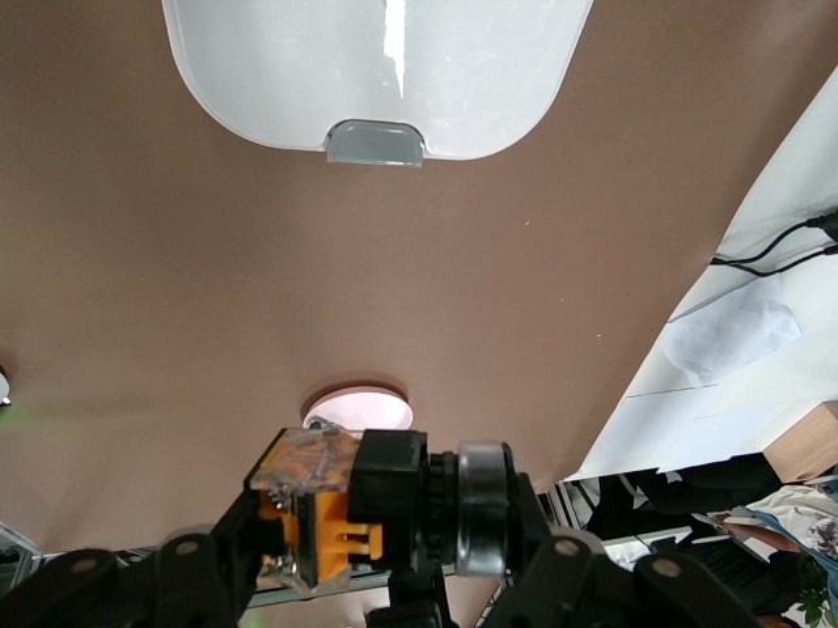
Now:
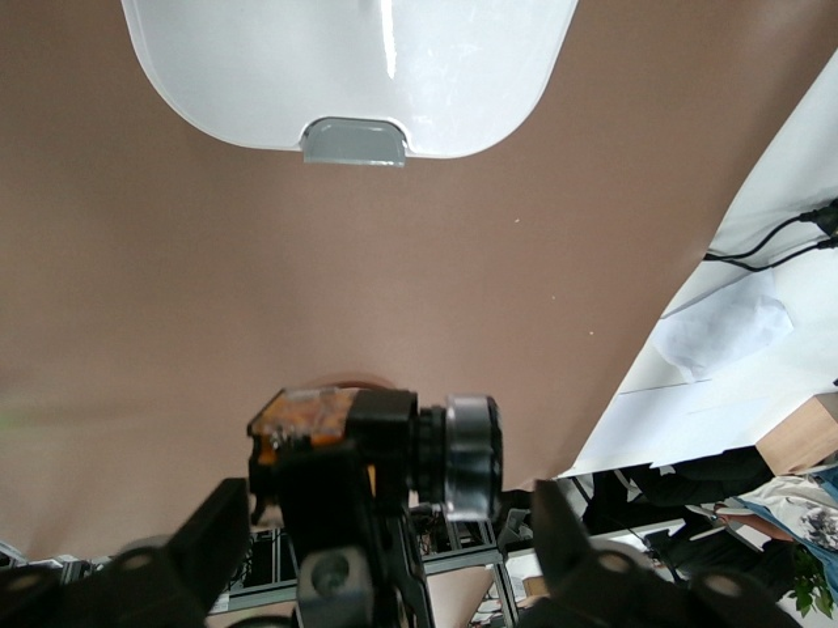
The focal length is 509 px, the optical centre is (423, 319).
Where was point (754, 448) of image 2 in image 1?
[762, 455]
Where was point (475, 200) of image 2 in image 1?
[487, 203]
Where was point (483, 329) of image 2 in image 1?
[493, 330]
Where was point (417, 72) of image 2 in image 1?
[436, 77]
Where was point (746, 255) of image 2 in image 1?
[754, 260]
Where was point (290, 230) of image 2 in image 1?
[306, 230]
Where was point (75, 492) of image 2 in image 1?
[89, 486]
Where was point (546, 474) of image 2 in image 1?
[553, 477]
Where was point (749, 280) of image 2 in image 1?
[756, 285]
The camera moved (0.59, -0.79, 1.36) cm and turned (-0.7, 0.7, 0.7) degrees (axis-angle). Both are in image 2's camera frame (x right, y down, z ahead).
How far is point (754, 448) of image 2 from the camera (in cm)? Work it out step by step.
Same point in image 1: (762, 455)
Lens distortion: small
With the camera's turn undone = (762, 455) rotated by (0.7, -0.7, -0.7) degrees = (754, 443)
Disparity in y = 443 − 448 = -5 px, too small to triangulate
Depth ≈ 140.7 cm
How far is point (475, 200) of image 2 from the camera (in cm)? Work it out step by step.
Same point in image 1: (487, 203)
Lens distortion: small
With the camera's turn undone = (487, 203) rotated by (0.7, -0.7, -0.7) degrees = (479, 196)
Disparity in x = 479 − 475 = 4 px, too small to triangulate
Depth ≈ 56.2 cm
